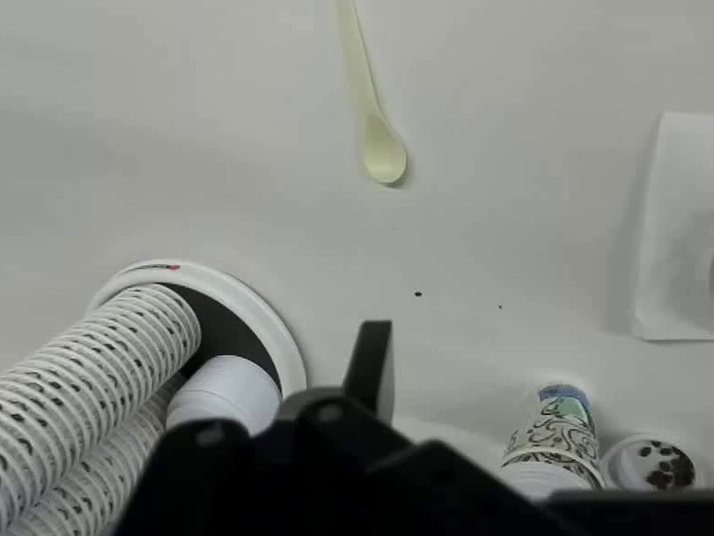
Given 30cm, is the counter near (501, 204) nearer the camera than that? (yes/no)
no
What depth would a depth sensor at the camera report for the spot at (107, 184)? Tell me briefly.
65.8cm from the camera.
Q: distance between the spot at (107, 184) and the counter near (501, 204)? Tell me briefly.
36.8cm
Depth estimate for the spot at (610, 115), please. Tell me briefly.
Roughly 47.0cm from the viewpoint.
